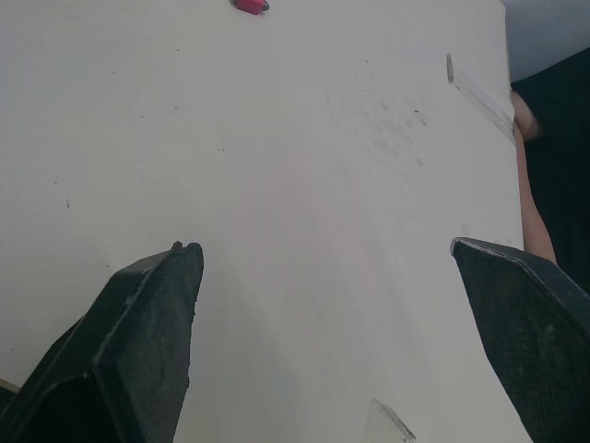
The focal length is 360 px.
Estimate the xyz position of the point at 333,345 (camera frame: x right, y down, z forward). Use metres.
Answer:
(0.016, 0.055, 0.159)

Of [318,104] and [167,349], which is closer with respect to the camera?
[167,349]

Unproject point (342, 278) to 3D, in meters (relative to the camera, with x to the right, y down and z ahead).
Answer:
(0.022, 0.028, 0.180)

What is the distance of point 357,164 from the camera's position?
23.1 cm

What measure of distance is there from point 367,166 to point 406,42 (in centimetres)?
20.4

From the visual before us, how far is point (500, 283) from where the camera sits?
7.6 centimetres

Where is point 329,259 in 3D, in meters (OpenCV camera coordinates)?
(0.016, 0.019, 0.181)

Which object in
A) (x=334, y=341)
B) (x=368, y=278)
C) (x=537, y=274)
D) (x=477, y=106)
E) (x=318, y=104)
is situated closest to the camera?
(x=537, y=274)

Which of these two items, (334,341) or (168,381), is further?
(334,341)

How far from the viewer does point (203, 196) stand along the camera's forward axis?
0.153 meters

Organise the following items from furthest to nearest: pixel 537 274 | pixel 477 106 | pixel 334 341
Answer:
pixel 477 106
pixel 334 341
pixel 537 274

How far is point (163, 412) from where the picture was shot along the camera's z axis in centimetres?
6.6

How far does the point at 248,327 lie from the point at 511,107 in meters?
0.485

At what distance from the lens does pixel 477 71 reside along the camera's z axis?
0.453m

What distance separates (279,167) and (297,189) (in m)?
0.015

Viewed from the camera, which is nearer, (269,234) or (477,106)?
(269,234)

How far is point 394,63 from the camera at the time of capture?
0.327m

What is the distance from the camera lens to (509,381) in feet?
0.241

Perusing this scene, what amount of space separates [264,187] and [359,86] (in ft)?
0.478

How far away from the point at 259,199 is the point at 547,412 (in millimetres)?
131

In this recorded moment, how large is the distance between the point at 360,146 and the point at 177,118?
0.125m

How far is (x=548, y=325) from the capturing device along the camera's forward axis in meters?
0.062

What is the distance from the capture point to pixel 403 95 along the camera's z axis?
31.1cm
